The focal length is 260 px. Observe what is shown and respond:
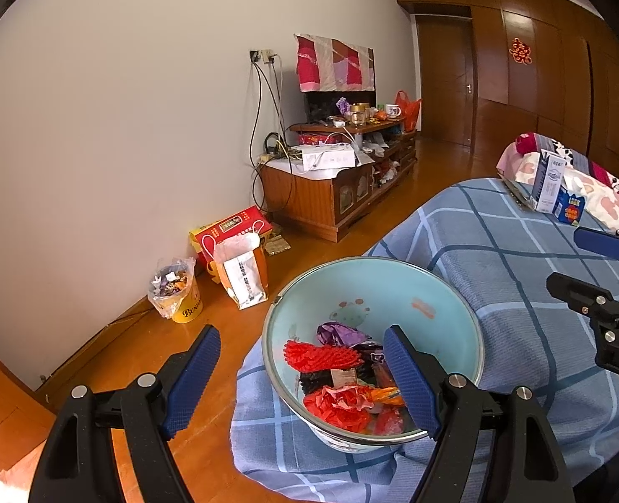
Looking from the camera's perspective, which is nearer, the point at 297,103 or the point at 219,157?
the point at 219,157

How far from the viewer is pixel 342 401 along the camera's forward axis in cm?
25.4

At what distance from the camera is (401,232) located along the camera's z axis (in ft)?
1.541

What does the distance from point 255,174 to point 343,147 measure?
539 millimetres

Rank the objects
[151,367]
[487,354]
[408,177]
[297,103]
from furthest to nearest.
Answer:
1. [408,177]
2. [297,103]
3. [151,367]
4. [487,354]

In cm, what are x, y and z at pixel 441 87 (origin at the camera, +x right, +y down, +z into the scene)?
(201.6, -250.8, 296.7)

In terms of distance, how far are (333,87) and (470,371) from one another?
1670mm

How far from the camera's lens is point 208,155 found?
115.7 centimetres

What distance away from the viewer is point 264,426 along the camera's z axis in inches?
13.67

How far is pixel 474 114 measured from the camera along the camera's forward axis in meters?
2.708

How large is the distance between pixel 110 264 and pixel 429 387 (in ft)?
4.065

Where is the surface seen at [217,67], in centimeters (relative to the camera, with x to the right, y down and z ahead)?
(-44.9, -92.3, 99.3)

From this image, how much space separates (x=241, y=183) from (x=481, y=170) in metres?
2.727

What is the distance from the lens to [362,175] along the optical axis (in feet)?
4.669

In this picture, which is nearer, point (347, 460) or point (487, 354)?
point (487, 354)

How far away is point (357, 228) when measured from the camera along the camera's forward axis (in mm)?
1503

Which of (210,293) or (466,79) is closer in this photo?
(210,293)

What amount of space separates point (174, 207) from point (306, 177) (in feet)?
2.155

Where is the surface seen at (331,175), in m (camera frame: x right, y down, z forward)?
(0.100, -0.347, 1.155)

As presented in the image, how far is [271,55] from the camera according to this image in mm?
1176

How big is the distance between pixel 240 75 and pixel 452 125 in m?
3.445

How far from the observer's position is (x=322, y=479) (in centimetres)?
30.5

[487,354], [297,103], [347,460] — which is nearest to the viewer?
[487,354]
